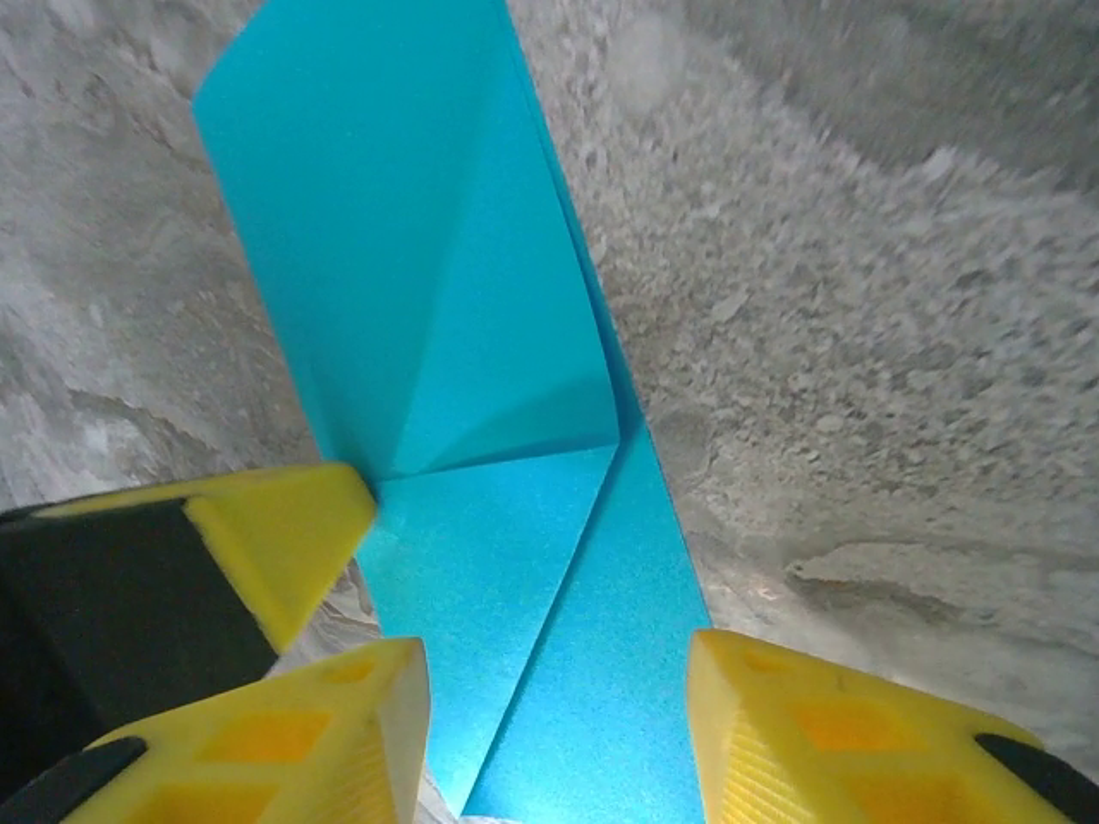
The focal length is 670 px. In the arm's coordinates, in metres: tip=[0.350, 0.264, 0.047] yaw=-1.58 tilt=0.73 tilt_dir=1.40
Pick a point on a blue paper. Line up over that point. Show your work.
Blue paper: pixel (375, 136)
Where the gripper would land: (669, 579)
Gap right in the picture ≈ -0.064 m
Gap up in the picture ≈ 0.073 m
Picture right, in the arm's axes = (cos(yaw), sin(yaw)) = (cos(-1.58), sin(-1.58)) = (-0.009, -1.000)
Picture up, in the arm's axes = (-sin(yaw), cos(yaw)) = (1.000, -0.009)
Move = gap right × picture right + gap up × picture up = -0.064 × (-0.009, -1.000) + 0.073 × (1.000, -0.009) = (0.074, 0.063) m
New position = tip + move = (0.350, 0.264) + (0.074, 0.063) = (0.424, 0.327) m
Length of the move = √(0.074² + 0.063²) = 0.097 m
Already lined up (within 0.02 m)? 0.097 ≥ 0.02, so no
